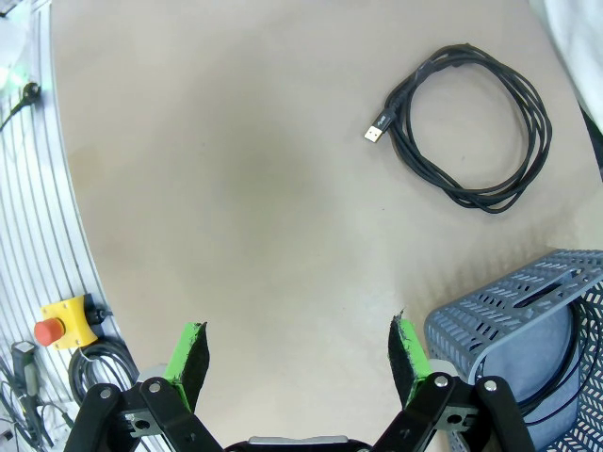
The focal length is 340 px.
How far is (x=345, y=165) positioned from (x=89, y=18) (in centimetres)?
36.5

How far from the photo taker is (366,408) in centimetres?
31.9

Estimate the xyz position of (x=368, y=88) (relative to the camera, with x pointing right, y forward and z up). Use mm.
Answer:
(65, 303, 141)

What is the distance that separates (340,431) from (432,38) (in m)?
0.431

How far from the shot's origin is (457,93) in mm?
302

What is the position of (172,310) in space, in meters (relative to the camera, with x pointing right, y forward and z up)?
(-0.128, 0.316, -0.076)

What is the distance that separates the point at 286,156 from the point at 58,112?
27.8cm

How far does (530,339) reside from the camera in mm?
310

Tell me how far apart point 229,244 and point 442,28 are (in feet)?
1.049

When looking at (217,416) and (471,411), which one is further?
(217,416)

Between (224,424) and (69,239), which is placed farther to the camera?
(69,239)

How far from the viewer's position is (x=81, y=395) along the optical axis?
0.436 metres

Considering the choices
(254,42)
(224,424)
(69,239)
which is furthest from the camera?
(69,239)

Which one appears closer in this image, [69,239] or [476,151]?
[476,151]

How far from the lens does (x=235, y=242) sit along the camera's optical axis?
12.26 inches

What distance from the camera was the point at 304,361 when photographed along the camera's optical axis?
12.47 inches

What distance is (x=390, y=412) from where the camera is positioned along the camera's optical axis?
12.57 inches

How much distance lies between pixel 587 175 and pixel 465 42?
21.8cm

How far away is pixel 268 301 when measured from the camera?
314 millimetres

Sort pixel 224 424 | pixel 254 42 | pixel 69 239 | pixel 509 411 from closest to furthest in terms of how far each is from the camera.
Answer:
pixel 509 411, pixel 254 42, pixel 224 424, pixel 69 239

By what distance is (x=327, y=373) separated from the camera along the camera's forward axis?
1.041 feet

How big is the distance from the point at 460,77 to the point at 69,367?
0.691 metres

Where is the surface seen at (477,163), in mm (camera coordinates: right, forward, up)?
(176, 305, 71)
